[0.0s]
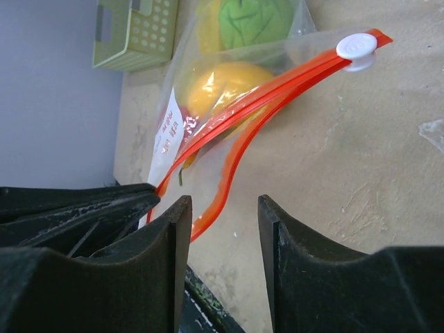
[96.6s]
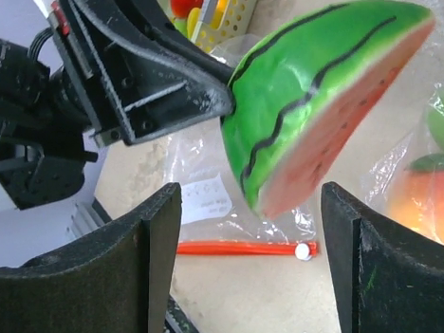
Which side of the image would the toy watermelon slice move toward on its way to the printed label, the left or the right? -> left
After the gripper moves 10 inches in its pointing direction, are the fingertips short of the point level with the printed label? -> no
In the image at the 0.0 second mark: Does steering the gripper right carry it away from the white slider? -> no
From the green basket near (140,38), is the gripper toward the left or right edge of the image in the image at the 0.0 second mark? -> right
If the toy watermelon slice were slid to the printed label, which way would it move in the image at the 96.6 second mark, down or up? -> down
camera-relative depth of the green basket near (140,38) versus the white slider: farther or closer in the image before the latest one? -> farther
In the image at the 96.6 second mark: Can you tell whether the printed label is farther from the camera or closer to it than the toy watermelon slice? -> farther
